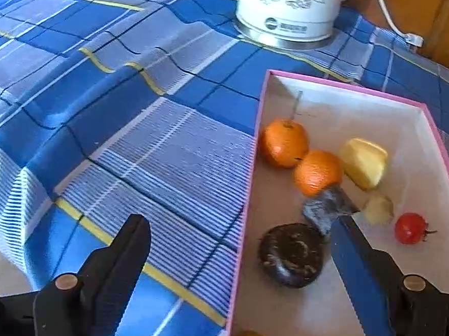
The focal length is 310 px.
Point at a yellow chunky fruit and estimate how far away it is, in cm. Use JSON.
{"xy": [364, 161], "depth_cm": 25.2}
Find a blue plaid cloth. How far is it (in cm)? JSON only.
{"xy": [19, 110], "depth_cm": 26.4}
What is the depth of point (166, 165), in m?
0.26
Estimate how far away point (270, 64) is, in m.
0.38
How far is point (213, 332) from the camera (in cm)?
17.0
